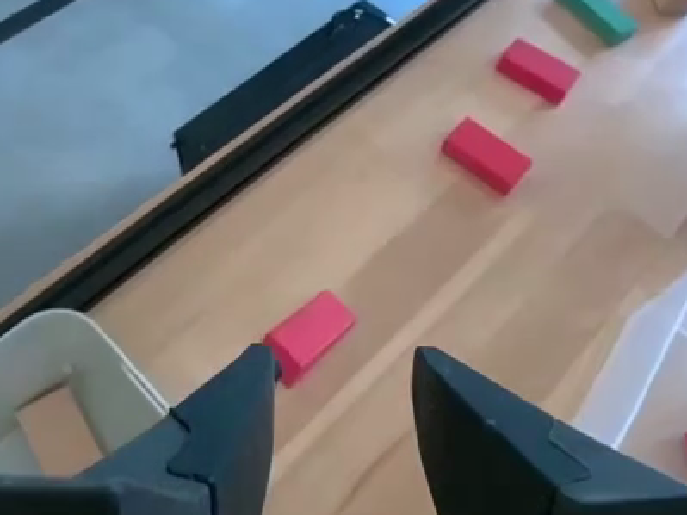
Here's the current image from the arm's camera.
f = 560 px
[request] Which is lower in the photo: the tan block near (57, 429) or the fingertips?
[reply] the tan block near (57, 429)
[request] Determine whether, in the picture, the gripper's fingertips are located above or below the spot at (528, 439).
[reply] above
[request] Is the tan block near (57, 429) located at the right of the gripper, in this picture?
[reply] no
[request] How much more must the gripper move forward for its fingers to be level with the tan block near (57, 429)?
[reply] 16.1 cm
